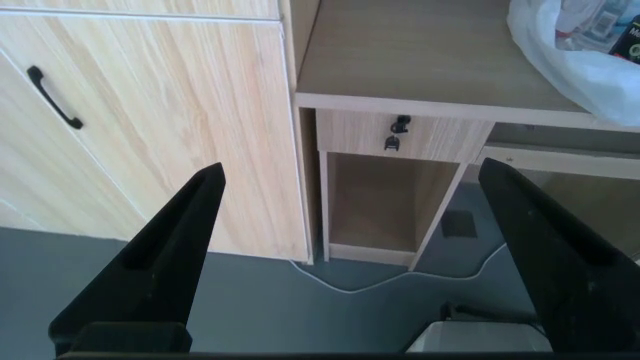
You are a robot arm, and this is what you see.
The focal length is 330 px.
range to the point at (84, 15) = 443mm
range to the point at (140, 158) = 677mm
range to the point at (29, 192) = 840mm
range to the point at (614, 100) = 448mm
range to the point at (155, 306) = 81mm
